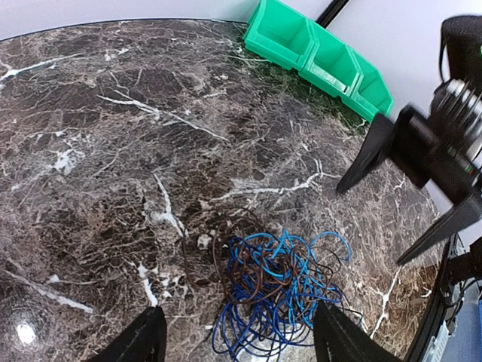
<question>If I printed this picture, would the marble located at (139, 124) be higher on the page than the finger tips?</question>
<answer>Yes.</answer>
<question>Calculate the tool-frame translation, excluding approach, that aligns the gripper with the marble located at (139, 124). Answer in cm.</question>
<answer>Left 11.0cm, then up 3.5cm.</answer>
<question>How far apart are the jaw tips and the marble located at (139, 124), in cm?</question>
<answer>24.1cm.</answer>
